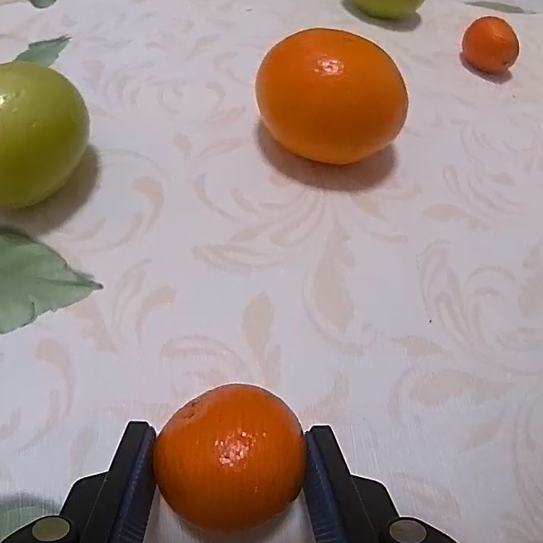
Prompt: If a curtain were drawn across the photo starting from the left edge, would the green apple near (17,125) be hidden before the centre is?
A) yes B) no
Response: A

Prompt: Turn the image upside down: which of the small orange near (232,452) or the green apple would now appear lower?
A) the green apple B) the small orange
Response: A

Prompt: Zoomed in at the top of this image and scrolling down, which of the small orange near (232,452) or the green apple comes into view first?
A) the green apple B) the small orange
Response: A

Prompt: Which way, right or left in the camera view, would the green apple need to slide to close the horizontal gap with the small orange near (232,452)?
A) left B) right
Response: B

